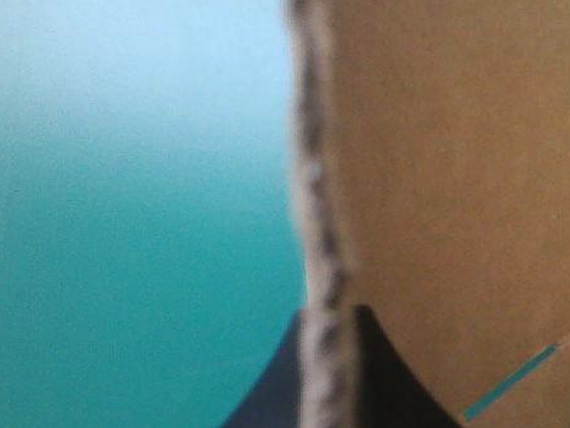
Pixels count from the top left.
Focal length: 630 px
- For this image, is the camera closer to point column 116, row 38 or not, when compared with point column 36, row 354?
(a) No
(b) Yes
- b
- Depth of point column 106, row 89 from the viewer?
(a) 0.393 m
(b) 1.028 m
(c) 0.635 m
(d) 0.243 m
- a
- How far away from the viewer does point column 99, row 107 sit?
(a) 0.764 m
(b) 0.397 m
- b
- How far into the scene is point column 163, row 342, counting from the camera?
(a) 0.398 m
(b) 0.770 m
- a
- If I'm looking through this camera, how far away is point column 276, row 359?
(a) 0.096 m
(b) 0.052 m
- a
